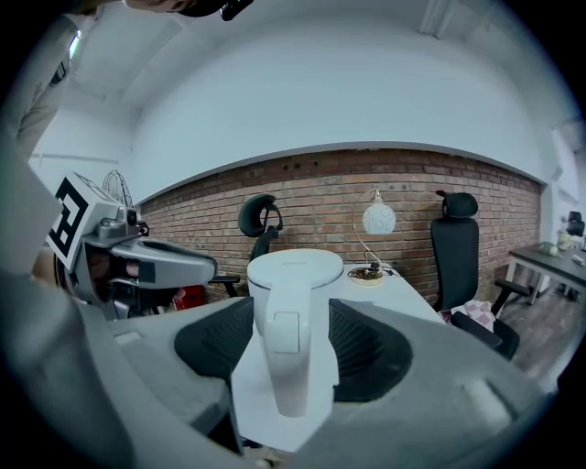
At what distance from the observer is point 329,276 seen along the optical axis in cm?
12.3

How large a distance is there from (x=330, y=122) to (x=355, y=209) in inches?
19.57

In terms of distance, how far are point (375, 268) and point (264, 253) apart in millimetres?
510

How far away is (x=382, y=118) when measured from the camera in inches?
20.70

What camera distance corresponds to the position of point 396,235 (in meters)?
0.70

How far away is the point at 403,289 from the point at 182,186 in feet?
5.68

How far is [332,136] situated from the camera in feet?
1.99

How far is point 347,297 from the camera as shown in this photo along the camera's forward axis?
468 mm

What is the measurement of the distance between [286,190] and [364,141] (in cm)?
51.8

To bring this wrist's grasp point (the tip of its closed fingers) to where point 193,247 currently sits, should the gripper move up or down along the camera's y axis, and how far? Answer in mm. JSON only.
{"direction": "down", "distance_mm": 102}

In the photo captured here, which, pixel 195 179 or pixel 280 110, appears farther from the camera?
pixel 195 179

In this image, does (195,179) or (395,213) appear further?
(195,179)

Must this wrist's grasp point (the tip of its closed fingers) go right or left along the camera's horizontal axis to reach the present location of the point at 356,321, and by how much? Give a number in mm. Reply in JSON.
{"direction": "right", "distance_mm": 39}

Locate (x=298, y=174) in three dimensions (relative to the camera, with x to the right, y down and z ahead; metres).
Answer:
(0.042, -0.344, 0.807)

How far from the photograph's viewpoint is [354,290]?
1.640 ft

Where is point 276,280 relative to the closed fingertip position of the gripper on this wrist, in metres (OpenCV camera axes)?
(-0.007, -0.008, 0.013)

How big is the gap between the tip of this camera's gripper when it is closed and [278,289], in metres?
0.006

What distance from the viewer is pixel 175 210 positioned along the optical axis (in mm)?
1134

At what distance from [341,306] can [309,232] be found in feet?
2.50

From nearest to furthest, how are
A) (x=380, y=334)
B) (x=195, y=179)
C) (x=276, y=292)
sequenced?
(x=380, y=334)
(x=276, y=292)
(x=195, y=179)

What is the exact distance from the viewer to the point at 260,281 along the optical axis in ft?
0.42

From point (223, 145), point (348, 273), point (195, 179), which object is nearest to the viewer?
point (348, 273)

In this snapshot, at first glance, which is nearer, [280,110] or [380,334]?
[380,334]

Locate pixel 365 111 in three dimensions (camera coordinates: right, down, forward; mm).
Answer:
(389, -632, 541)

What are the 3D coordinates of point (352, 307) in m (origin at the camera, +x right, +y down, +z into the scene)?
(0.037, 0.046, 0.073)

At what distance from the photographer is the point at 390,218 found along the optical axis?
447 mm

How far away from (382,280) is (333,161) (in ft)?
2.23
